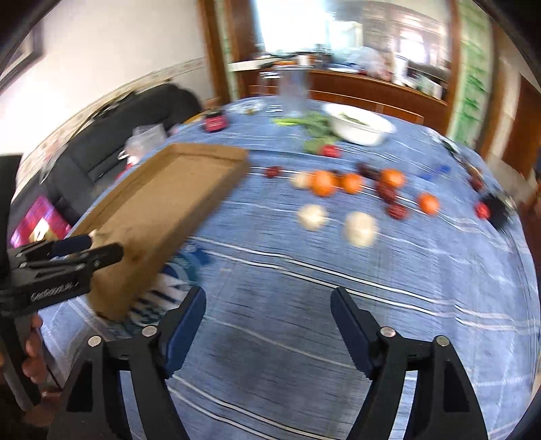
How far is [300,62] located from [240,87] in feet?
1.608

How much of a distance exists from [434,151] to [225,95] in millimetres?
1492

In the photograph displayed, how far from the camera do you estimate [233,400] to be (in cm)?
13.1

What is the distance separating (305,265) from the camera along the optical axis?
213 millimetres

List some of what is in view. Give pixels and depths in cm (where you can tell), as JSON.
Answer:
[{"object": "tray", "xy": [162, 210], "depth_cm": 29.0}, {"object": "clear glass container", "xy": [294, 91]}, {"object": "dark jar", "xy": [215, 122], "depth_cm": 45.2}, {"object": "white bowl", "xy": [358, 127], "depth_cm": 31.7}]

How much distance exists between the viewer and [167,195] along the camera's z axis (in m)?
0.315

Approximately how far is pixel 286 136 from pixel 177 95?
114.0 centimetres

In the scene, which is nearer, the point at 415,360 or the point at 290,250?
the point at 415,360

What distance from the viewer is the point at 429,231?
0.220 meters

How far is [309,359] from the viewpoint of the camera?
15.1 centimetres

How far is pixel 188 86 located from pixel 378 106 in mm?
1350

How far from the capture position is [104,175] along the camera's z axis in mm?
839

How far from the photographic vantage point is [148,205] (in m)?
0.304

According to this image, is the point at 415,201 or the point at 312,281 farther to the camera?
the point at 415,201

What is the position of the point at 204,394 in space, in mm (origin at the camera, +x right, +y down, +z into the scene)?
(-55, 140, 134)

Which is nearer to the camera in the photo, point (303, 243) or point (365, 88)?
point (303, 243)

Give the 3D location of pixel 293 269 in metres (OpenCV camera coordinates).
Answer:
(0.027, 0.038, 0.211)

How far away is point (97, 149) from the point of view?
2.550ft
